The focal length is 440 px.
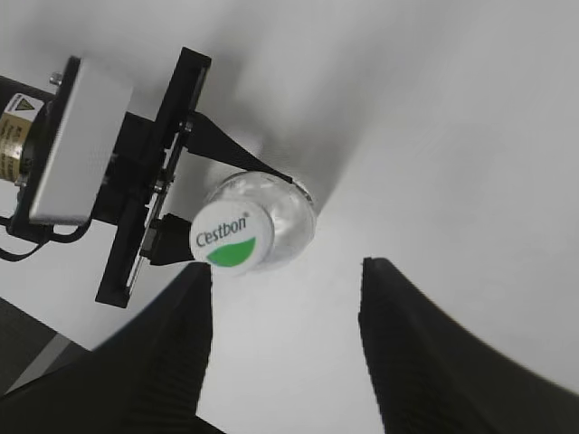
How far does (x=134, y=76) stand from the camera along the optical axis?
13.37 inches

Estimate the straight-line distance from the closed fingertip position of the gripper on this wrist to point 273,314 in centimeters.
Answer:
23.4

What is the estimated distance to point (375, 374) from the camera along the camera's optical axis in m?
0.107

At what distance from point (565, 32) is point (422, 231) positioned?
0.551ft

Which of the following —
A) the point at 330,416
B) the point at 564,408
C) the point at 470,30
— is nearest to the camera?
the point at 564,408

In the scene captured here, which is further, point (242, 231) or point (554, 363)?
point (554, 363)

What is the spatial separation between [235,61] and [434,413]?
0.997ft

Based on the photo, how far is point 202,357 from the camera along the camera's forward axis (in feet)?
0.356

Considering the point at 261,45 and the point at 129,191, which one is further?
the point at 261,45

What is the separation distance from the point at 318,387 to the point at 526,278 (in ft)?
0.572

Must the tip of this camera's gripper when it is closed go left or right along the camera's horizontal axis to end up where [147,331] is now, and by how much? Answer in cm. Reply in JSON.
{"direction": "left", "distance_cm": 2.6}

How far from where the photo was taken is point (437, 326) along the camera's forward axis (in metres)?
0.084

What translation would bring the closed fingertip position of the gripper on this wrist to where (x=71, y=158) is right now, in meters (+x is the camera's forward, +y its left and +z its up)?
(0.045, 0.080, 0.041)

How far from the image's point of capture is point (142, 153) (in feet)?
0.722

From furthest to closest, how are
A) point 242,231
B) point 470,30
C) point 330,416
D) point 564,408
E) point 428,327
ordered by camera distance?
point 330,416
point 470,30
point 242,231
point 428,327
point 564,408

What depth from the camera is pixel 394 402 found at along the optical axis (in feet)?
0.303

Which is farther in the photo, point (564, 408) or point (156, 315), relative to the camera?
point (156, 315)

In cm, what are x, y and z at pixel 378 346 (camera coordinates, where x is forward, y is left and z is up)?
(10.3, -2.0, -3.4)

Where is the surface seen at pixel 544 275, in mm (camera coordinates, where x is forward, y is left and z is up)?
(322, -182, -54)

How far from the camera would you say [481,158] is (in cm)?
32.0

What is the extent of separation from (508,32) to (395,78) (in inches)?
3.23

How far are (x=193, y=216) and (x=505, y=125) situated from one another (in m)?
0.238

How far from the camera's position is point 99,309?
0.360m

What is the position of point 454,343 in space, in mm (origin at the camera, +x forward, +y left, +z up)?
(79, -29, -25)

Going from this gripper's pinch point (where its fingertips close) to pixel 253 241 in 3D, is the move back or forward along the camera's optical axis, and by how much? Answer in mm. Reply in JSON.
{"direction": "forward", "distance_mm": 42}

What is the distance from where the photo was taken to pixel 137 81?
0.340 metres

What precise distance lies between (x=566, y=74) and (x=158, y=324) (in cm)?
33.1
